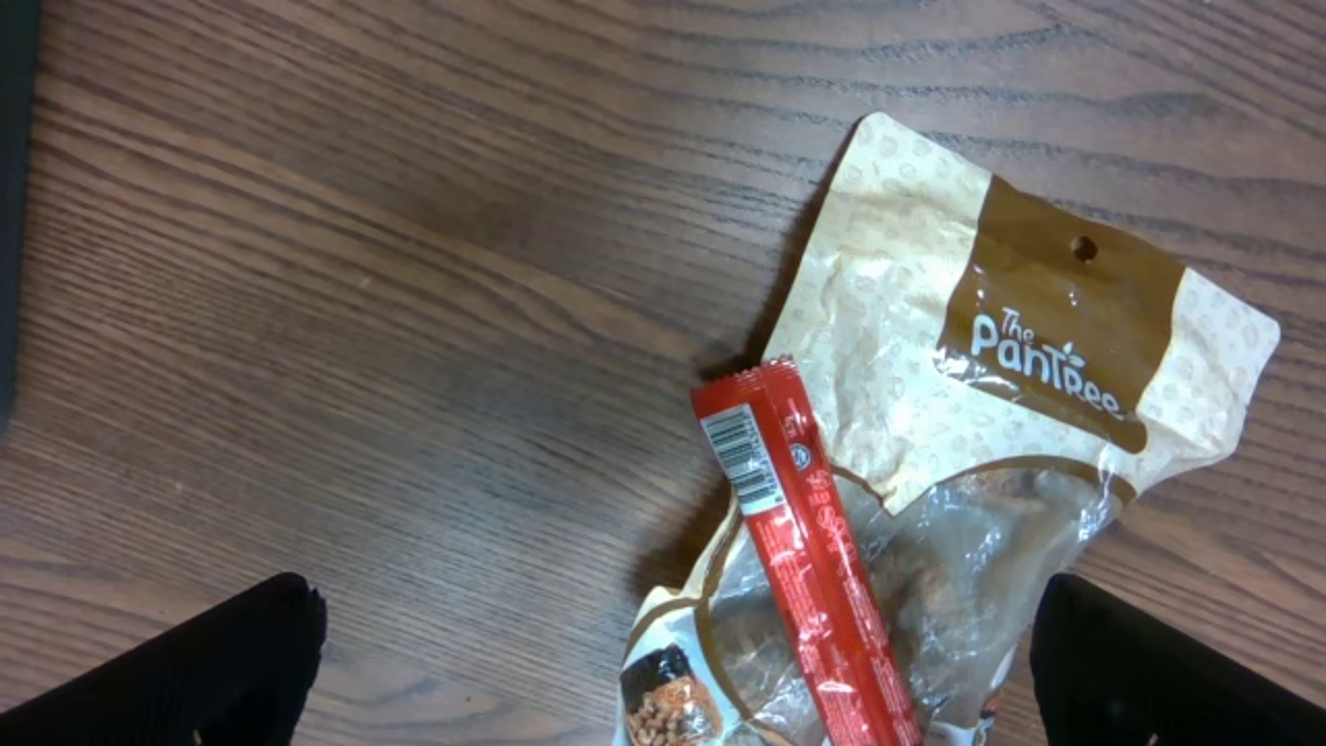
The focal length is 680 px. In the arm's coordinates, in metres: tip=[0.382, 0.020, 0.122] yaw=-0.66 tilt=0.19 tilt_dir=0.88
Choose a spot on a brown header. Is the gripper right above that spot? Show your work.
Brown header: pixel (1061, 303)
Going straight down, the gripper lands at: (661, 376)
Gap right in the image ≈ 0.115 m
Gap up in the image ≈ 0.028 m
Image right, in the arm's axes = (cos(yaw), sin(yaw)) = (cos(-0.66), sin(-0.66)) = (0.790, -0.613)
Image up, in the arm's axes = (-sin(yaw), cos(yaw)) = (0.613, 0.790)
Move = gap right · image right + gap up · image up = 0.115 · (0.790, -0.613) + 0.028 · (0.613, 0.790) = (0.108, -0.048) m
New position = tip + move = (0.382, 0.020) + (0.108, -0.048) = (0.490, -0.028) m
Distance to move = √(0.108² + (-0.048)²) = 0.118 m
Lined up (within 0.02 m)? 0.118 ≥ 0.02, so no
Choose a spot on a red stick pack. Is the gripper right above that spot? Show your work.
Red stick pack: pixel (753, 407)
Going straight down, the gripper lands at: (661, 376)
Gap right in the image ≈ 0.027 m
Gap up in the image ≈ -0.004 m
Image right, in the arm's axes = (cos(yaw), sin(yaw)) = (cos(-0.66), sin(-0.66)) = (0.790, -0.613)
Image up, in the arm's axes = (-sin(yaw), cos(yaw)) = (0.613, 0.790)
Move = gap right · image right + gap up · image up = 0.027 · (0.790, -0.613) + (-0.004) · (0.613, 0.790) = (0.019, -0.020) m
New position = tip + move = (0.382, 0.020) + (0.019, -0.020) = (0.401, 0.000) m
Distance to move = √(0.019² + (-0.020)²) = 0.028 m
Lined up (within 0.02 m)? 0.028 ≥ 0.02, so no
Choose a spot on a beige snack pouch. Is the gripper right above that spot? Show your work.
Beige snack pouch: pixel (1028, 361)
Going straight down, the gripper lands at: (661, 376)
Gap right in the image ≈ 0.104 m
Gap up in the image ≈ 0.013 m
Image right, in the arm's axes = (cos(yaw), sin(yaw)) = (cos(-0.66), sin(-0.66)) = (0.790, -0.613)
Image up, in the arm's axes = (-sin(yaw), cos(yaw)) = (0.613, 0.790)
Move = gap right · image right + gap up · image up = 0.104 · (0.790, -0.613) + 0.013 · (0.613, 0.790) = (0.090, -0.053) m
New position = tip + move = (0.382, 0.020) + (0.090, -0.053) = (0.472, -0.033) m
Distance to move = √(0.090² + (-0.053)²) = 0.104 m
Lined up (within 0.02 m)? 0.104 ≥ 0.02, so no
